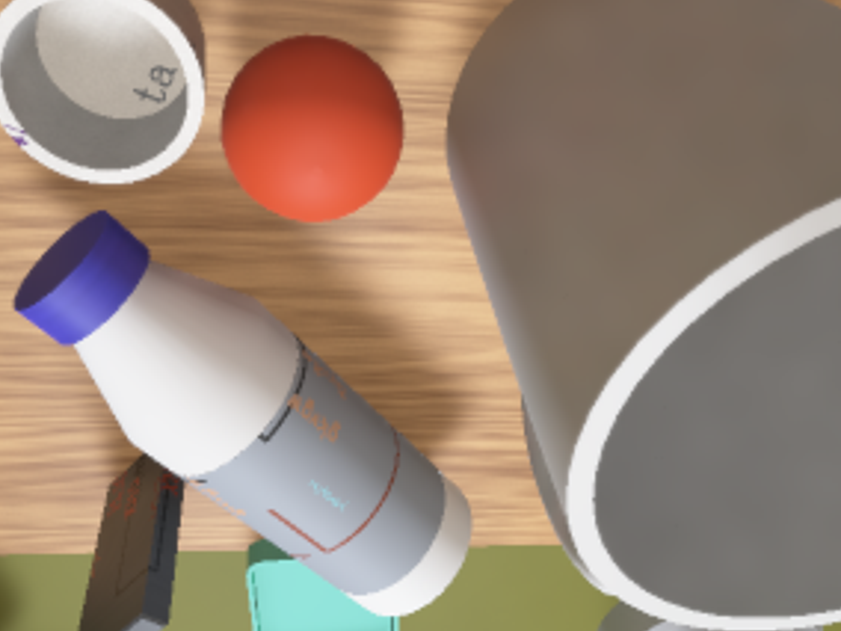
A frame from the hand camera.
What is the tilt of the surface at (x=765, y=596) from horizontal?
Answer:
Around 90°
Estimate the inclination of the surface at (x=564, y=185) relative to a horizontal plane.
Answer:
Around 89°
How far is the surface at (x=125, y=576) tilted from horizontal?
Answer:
Around 90°
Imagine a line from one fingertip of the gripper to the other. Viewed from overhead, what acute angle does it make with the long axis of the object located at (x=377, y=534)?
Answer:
Around 54°
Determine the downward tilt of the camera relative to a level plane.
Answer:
Around 52°
